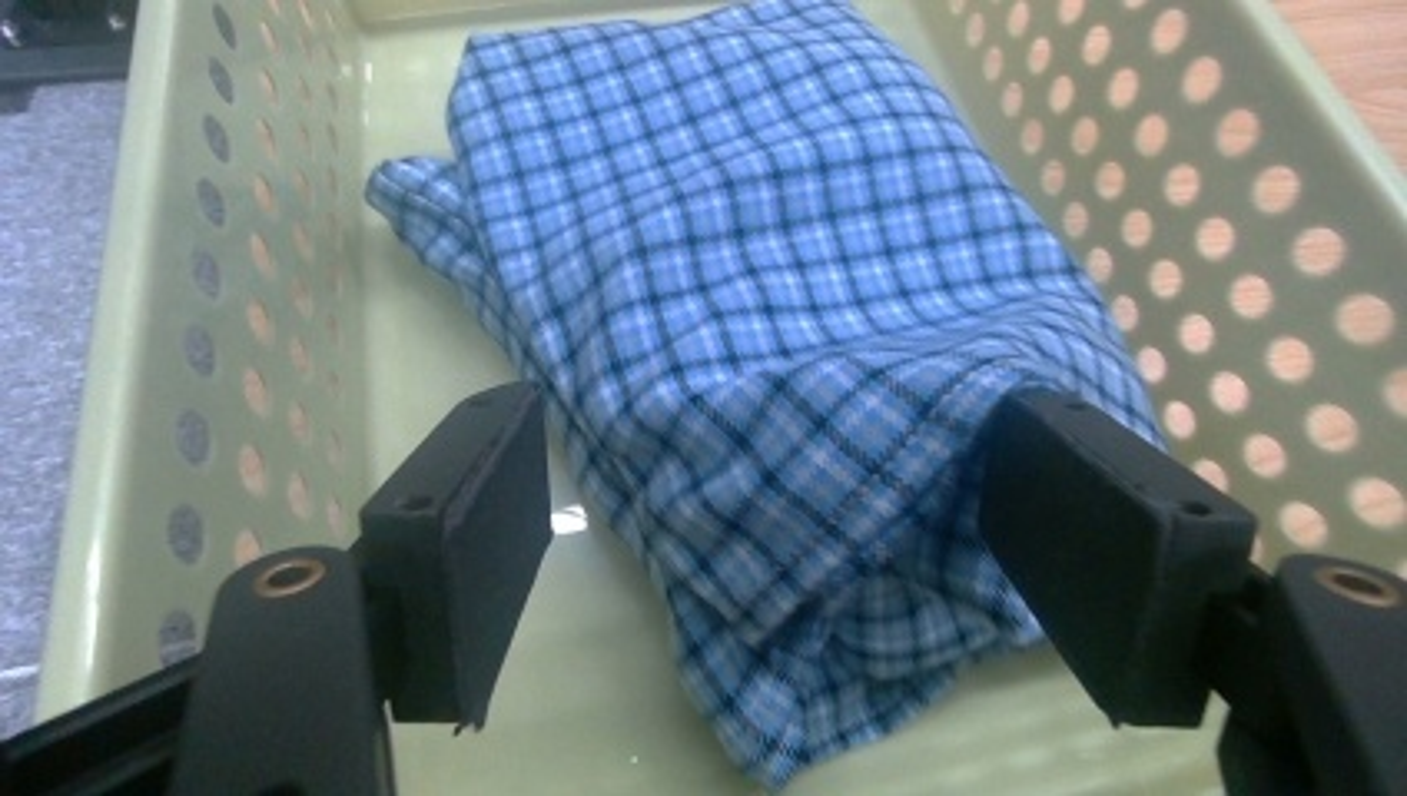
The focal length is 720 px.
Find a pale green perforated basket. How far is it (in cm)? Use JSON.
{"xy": [214, 333], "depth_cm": 12.3}
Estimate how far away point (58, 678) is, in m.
0.083
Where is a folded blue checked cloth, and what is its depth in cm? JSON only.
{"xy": [778, 300], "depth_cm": 15.2}
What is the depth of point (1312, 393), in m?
0.140
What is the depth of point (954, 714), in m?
0.166
